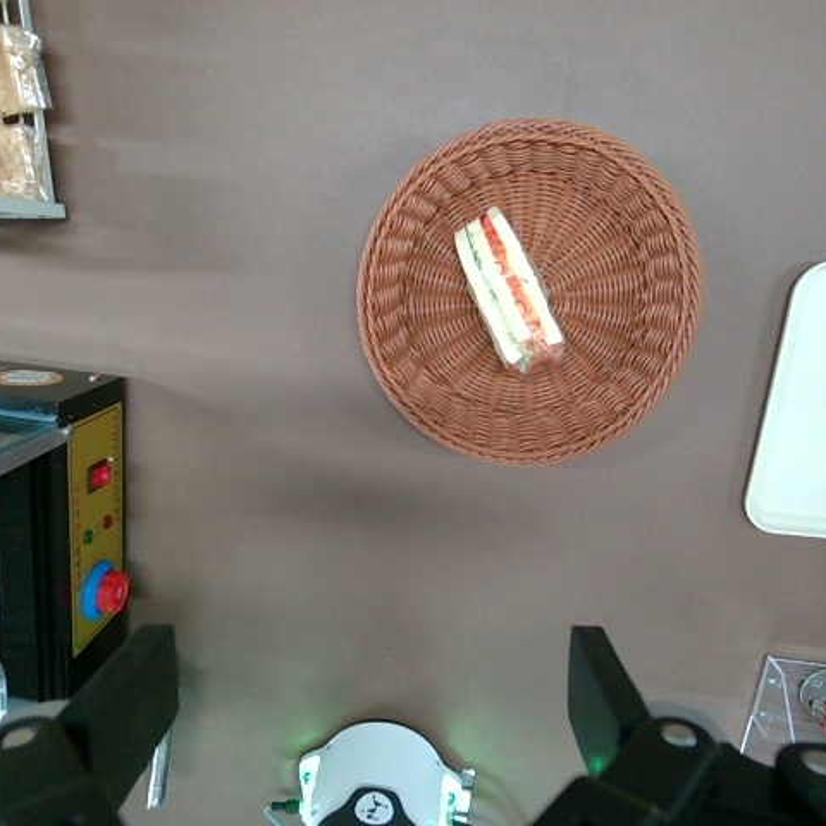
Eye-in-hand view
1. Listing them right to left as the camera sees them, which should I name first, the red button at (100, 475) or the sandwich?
the sandwich
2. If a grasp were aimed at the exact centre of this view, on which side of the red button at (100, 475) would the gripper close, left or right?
right
